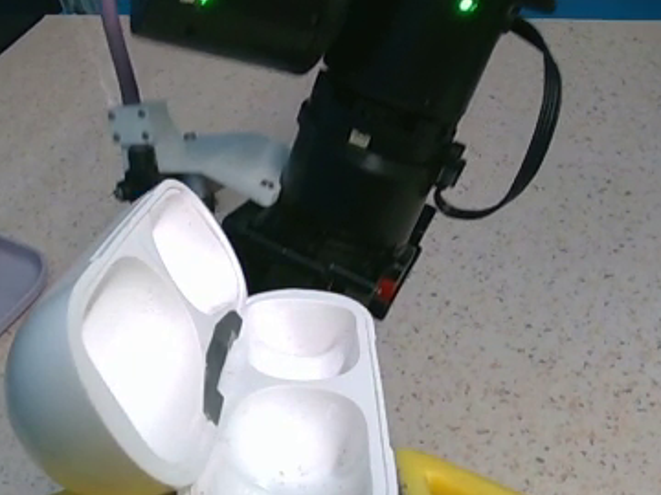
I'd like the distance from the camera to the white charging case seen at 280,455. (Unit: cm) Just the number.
7.3
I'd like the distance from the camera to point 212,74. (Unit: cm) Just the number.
66.5
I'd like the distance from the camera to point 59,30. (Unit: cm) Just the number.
79.1
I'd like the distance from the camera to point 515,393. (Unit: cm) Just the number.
37.9
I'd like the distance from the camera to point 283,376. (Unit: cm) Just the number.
8.4
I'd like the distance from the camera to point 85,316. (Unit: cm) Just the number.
6.2
